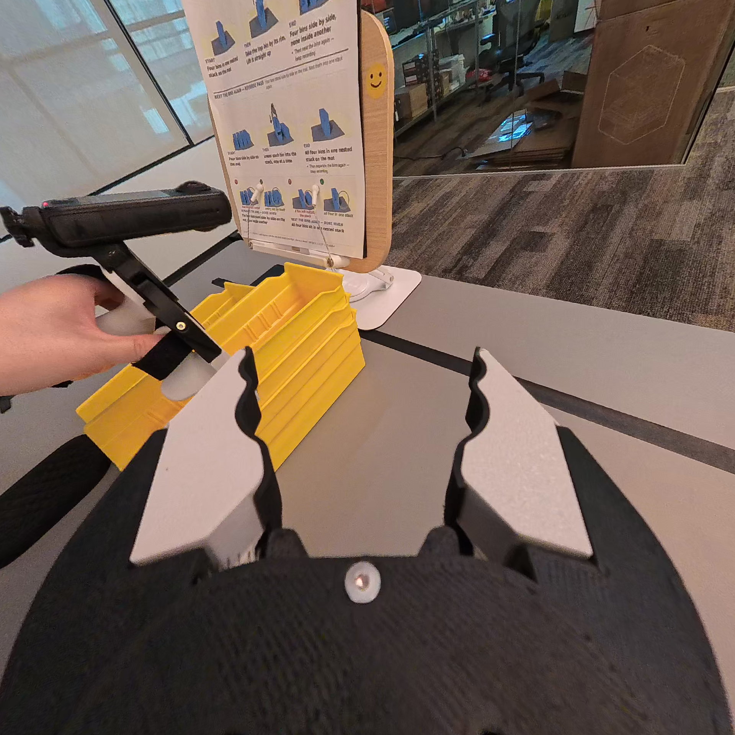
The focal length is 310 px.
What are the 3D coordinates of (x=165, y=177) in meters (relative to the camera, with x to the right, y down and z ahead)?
(-1.656, -1.558, 2.528)

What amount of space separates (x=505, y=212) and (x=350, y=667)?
2.420m

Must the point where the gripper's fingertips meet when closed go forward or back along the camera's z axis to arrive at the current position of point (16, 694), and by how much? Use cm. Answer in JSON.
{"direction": "back", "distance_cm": 11.1}

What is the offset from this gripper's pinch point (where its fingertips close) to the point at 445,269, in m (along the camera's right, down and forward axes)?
(0.454, -0.555, 1.631)

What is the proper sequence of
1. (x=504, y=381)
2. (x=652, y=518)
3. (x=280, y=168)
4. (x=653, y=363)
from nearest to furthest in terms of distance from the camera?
(x=504, y=381) < (x=652, y=518) < (x=653, y=363) < (x=280, y=168)

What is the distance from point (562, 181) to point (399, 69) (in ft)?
9.194

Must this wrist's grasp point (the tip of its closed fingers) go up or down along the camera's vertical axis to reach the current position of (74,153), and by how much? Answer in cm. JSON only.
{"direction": "up", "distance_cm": 148.4}

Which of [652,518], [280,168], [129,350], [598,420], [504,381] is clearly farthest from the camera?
[280,168]

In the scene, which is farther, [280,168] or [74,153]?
[74,153]

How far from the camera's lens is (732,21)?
1420 mm

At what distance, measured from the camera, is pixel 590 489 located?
69 mm

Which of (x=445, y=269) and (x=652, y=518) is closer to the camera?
(x=652, y=518)

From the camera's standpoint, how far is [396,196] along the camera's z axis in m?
2.692

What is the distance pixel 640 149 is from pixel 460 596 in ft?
9.185

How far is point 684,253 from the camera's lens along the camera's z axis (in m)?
1.378

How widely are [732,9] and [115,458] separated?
275.6cm

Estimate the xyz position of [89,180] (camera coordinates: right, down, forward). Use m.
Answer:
(-2.029, -1.362, 2.246)

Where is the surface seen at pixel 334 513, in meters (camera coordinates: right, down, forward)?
(-0.036, 0.158, 0.332)

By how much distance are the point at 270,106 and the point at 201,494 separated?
473 mm

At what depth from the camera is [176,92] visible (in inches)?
97.15

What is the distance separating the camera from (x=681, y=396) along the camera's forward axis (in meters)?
0.317

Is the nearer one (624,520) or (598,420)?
(624,520)

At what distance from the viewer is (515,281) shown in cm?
155.6

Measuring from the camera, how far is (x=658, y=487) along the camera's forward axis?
273 mm

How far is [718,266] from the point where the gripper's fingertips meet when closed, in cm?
188.9

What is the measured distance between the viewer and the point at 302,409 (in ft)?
1.230

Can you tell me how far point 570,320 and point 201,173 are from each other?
3.301m
